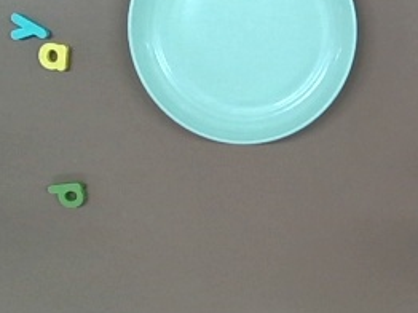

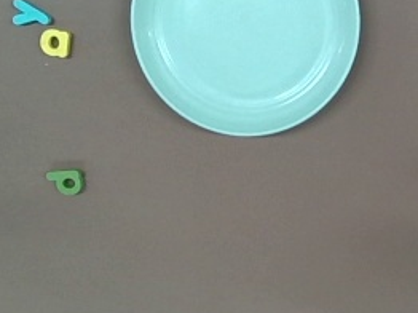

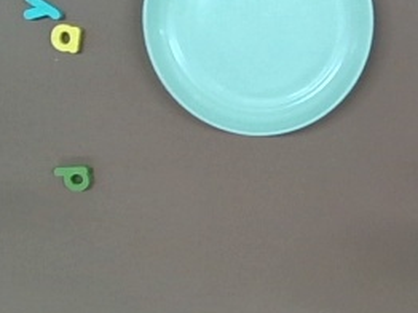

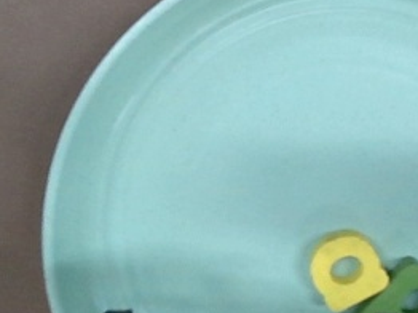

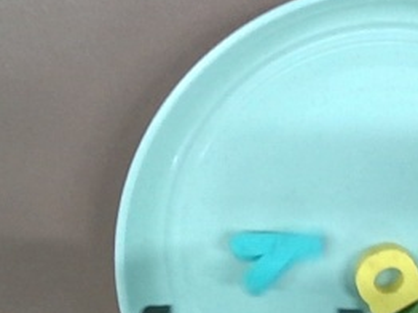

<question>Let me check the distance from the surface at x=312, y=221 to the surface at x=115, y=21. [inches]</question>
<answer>4 inches.</answer>
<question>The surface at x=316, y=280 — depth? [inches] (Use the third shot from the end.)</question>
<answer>24 inches.</answer>
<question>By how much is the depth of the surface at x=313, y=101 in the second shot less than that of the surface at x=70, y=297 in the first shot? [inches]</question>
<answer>4 inches.</answer>
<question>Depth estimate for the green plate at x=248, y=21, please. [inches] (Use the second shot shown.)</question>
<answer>22 inches.</answer>
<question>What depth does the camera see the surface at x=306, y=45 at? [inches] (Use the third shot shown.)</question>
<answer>21 inches.</answer>
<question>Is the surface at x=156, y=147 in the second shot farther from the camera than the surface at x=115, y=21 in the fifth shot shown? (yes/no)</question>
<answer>Yes.</answer>
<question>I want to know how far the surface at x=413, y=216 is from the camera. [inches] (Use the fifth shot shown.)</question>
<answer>9 inches.</answer>
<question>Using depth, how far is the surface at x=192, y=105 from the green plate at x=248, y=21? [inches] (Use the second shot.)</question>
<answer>4 inches.</answer>
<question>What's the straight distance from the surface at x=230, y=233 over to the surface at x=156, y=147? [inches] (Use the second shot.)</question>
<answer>4 inches.</answer>
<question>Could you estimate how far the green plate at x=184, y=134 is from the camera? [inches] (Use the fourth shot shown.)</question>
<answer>9 inches.</answer>
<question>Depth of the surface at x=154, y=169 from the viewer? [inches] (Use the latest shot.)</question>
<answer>9 inches.</answer>
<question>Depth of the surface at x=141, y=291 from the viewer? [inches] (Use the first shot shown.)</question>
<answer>25 inches.</answer>
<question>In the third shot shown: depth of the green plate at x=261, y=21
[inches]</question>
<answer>21 inches.</answer>
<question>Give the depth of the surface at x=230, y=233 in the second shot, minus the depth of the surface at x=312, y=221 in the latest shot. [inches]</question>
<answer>15 inches.</answer>
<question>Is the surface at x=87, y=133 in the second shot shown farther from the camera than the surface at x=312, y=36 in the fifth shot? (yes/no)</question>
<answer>Yes.</answer>
